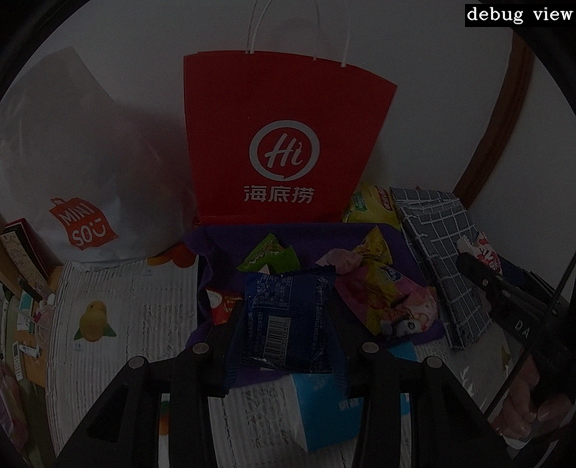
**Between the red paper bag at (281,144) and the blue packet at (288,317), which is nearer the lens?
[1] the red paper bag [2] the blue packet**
[2] the blue packet

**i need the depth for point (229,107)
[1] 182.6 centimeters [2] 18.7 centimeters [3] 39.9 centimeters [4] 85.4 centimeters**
[2] 18.7 centimeters

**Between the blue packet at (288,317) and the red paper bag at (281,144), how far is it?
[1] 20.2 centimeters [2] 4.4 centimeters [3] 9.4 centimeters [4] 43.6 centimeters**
[1] 20.2 centimeters

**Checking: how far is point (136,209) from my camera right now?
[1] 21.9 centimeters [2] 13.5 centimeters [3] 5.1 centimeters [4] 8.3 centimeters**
[1] 21.9 centimeters

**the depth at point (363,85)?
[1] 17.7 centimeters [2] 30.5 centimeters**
[1] 17.7 centimeters

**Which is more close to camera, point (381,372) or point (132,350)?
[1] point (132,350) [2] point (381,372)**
[2] point (381,372)

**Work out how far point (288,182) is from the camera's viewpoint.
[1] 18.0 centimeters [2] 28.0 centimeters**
[2] 28.0 centimeters

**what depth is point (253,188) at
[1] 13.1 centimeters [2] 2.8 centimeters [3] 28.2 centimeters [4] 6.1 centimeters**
[3] 28.2 centimeters

